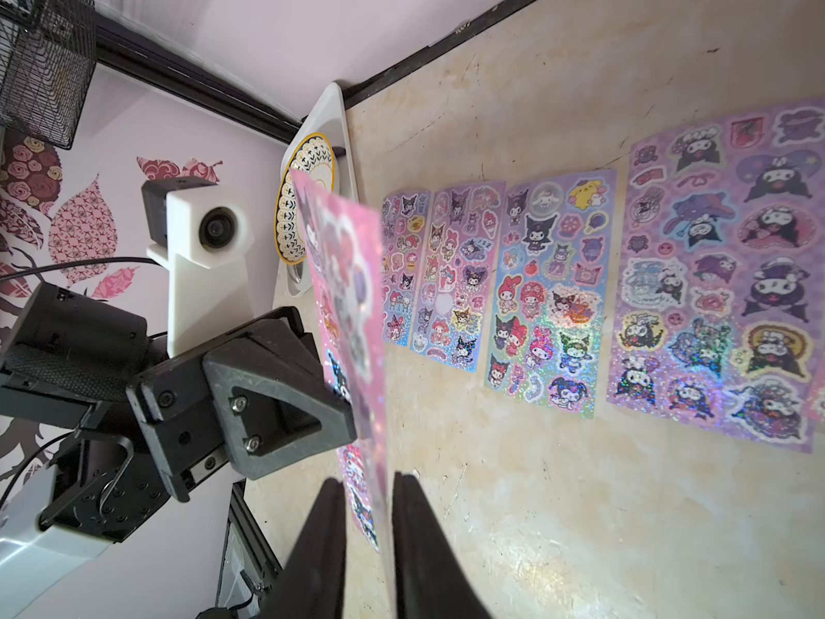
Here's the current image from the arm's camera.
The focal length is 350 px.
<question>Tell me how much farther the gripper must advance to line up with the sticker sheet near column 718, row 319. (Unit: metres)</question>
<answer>0.110 metres</answer>
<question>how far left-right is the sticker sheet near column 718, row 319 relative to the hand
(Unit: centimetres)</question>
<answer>19.8 centimetres to the right</answer>
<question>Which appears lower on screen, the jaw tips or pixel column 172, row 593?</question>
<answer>pixel column 172, row 593</answer>
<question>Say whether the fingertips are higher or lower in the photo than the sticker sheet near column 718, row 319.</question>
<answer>lower</answer>
